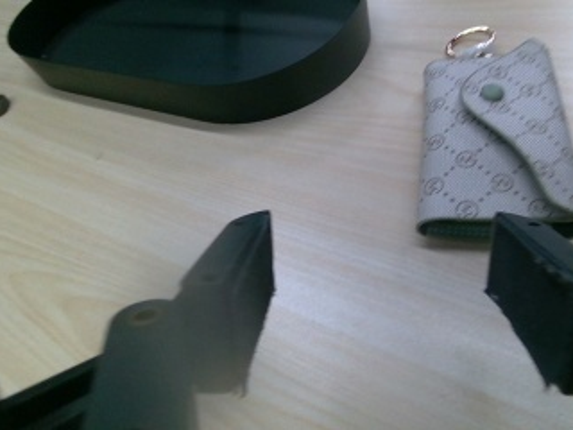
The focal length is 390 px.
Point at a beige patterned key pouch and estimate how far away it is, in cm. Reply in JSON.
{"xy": [498, 163], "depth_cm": 16.1}
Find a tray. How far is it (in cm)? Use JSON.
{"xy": [206, 60], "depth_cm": 27.8}
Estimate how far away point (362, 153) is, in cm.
20.6
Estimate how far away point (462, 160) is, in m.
0.17
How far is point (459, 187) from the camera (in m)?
0.16
